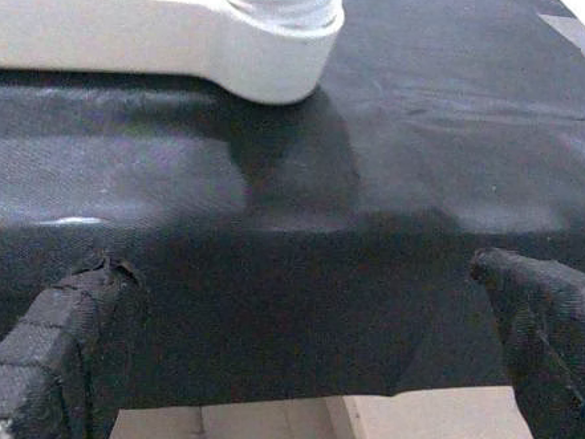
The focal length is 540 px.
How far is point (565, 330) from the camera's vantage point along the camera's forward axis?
80mm

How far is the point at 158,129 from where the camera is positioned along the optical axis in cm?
22.8

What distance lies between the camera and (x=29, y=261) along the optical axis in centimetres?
19.2

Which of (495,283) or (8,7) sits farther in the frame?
(8,7)

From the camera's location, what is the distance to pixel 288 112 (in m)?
0.258

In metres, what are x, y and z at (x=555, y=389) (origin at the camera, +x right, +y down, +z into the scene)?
(0.039, 0.026, 0.081)

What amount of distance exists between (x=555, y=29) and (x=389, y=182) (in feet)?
0.916

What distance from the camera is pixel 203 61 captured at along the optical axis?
24.5 centimetres

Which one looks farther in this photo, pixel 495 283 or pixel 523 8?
pixel 523 8

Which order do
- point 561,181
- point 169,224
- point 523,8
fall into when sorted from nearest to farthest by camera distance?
point 169,224 → point 561,181 → point 523,8

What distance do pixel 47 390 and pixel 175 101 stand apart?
194 mm

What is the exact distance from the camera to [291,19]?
0.226m

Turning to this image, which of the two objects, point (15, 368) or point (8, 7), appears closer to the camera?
point (15, 368)

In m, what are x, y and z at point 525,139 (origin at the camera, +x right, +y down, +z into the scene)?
(0.125, -0.043, 0.294)

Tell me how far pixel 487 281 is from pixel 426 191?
138 mm

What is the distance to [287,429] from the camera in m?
0.869

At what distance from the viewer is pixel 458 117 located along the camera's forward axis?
295 mm

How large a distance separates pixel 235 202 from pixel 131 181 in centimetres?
4.1

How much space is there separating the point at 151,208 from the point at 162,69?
0.077 m

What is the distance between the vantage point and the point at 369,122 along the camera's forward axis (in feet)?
0.882

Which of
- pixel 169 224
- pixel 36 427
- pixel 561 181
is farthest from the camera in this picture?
pixel 561 181

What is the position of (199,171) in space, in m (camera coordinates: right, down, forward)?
(-0.038, -0.019, 0.219)

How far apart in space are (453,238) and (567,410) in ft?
0.506
